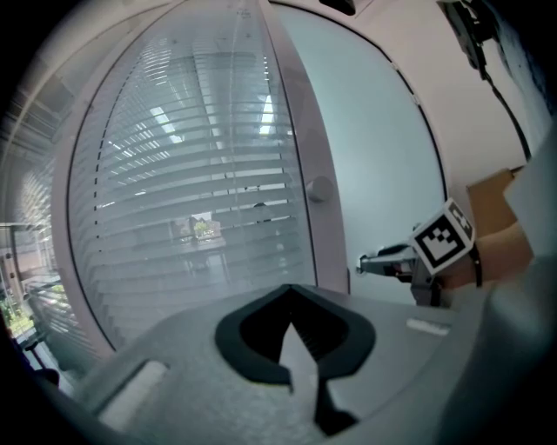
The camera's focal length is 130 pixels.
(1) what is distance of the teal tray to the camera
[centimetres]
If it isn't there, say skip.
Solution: skip
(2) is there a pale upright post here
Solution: Yes
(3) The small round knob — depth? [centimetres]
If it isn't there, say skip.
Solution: The picture puts the small round knob at a depth of 16 centimetres.
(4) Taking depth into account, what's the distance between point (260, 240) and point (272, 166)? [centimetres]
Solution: The distance of point (260, 240) from point (272, 166) is about 9 centimetres.
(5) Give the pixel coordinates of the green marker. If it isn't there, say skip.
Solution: skip
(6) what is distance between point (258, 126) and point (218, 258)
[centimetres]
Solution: The segment joining point (258, 126) and point (218, 258) has a length of 17 centimetres.
